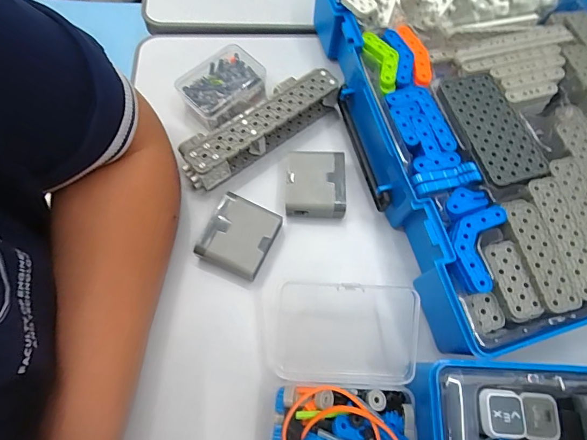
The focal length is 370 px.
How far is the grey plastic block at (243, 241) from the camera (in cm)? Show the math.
Opposite edges: (254, 203), (221, 268)
Real span ≈ 6.0 cm
Apparent span = √((254 - 221)² + (268 - 203)²) = 73 px
Distance from the camera = focal length · real span / apparent span = 370 · 6.0 / 73 = 30.4 cm
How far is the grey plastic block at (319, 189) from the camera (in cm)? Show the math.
Opposite edges: (316, 151), (316, 219)
Real span ≈ 5.9 cm
Apparent span = 219 - 151 = 68 px
Distance from the camera = focal length · real span / apparent span = 370 · 5.9 / 68 = 32.1 cm
